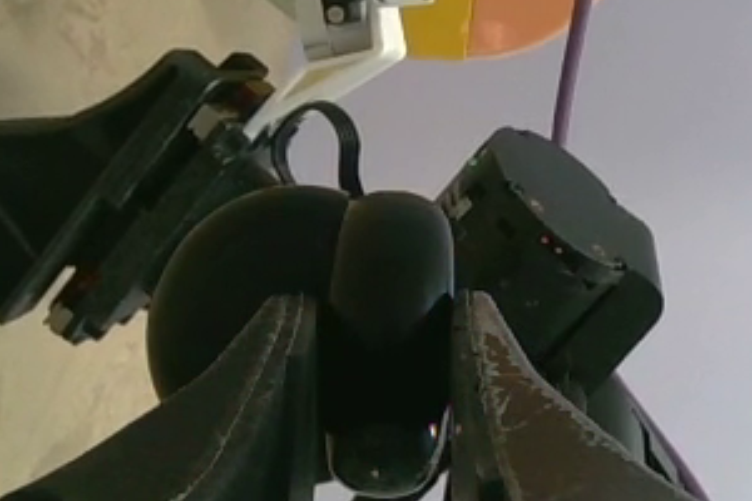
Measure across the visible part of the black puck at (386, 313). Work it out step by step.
True size: about 4.5 cm
Endpoints: (376, 496), (393, 191)
Size in pixels = sqrt((393 - 376)^2 + (496 - 191)^2) = 305 px
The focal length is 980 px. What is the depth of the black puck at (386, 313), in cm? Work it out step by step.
Distance from the camera = focal length * true size / size in pixels = 980 * 4.5 / 305 = 14.5 cm
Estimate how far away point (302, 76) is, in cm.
30.5
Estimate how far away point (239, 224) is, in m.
0.153
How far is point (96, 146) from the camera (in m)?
0.296
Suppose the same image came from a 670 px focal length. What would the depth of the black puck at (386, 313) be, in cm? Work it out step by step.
Distance from the camera = focal length * true size / size in pixels = 670 * 4.5 / 305 = 9.9 cm
